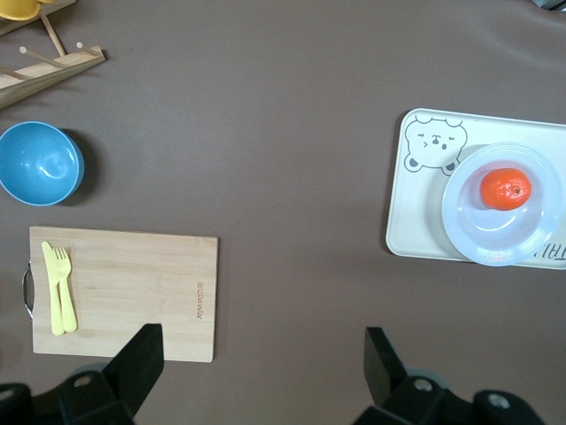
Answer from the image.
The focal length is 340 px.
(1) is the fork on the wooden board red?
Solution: no, the fork on the board is yellow.
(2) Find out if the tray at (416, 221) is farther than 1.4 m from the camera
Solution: no
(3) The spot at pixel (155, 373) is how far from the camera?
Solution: I'd estimate 0.145 m.
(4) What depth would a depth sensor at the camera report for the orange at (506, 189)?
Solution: 0.571 m.
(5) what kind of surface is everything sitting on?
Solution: a plain grey-brown tabletop
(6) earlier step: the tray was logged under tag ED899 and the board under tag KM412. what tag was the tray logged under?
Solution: the tray was logged under tag ED899.
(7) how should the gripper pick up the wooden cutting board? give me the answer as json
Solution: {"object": "wooden cutting board", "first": "take the cutlery off it", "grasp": "hold it by the metal handle or pinch an edge", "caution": "keep it level and lift slowly"}
